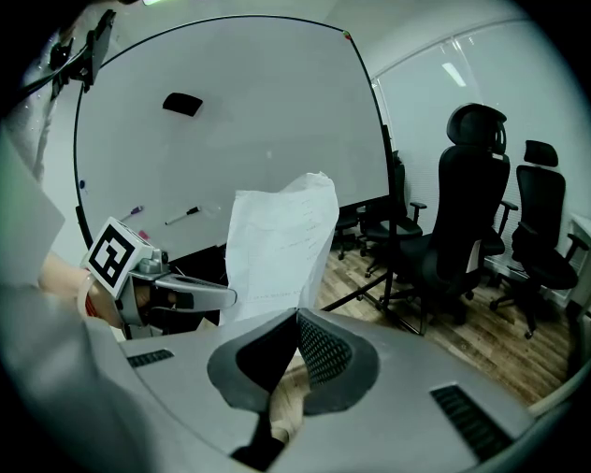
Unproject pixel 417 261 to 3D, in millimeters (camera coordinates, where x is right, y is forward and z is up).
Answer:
(656, 612, -133)

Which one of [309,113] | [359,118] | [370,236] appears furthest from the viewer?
[370,236]

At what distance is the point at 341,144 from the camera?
1.411 feet

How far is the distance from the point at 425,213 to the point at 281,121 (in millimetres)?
1924

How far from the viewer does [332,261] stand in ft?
6.16

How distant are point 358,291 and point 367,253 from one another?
134.5 cm

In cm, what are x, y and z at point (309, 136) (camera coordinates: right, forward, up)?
(4.5, 38.8, 31.7)

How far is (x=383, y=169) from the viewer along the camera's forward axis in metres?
0.52

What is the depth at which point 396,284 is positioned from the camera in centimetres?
115.7

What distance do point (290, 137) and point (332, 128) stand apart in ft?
0.53

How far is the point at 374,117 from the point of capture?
0.44 m

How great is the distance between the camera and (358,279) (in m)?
1.42

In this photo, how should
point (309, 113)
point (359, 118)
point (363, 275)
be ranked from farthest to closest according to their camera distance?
point (363, 275)
point (359, 118)
point (309, 113)

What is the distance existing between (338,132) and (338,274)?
1.47 meters

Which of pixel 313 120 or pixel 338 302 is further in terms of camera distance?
pixel 338 302

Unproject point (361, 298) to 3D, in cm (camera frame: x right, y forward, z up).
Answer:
(59.0, 113.6, -55.8)

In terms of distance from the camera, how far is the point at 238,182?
0.36m

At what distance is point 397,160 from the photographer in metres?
1.42

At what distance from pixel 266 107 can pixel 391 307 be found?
1.42 m

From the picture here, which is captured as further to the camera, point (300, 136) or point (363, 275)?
point (363, 275)

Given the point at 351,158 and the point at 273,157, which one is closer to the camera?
the point at 273,157

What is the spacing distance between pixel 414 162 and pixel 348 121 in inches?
66.05

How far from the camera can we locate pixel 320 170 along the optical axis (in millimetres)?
429
